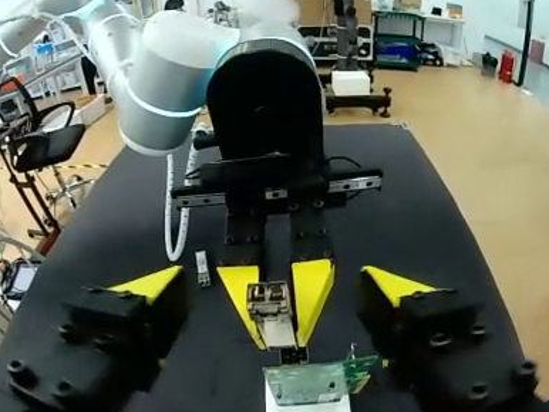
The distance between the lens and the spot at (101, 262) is 0.40 m.
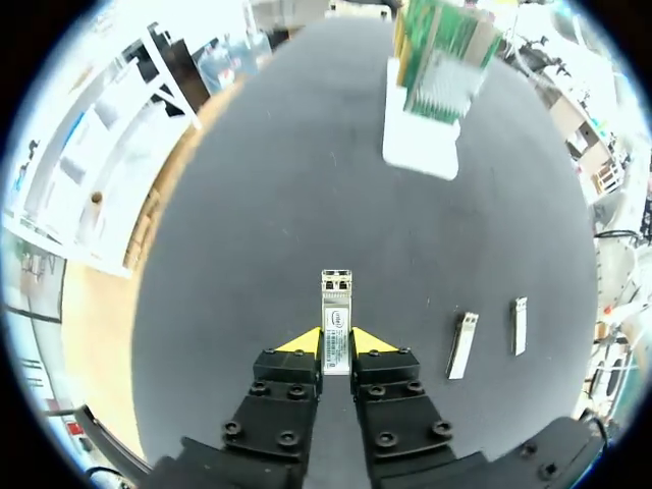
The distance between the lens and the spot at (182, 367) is 0.14 m.
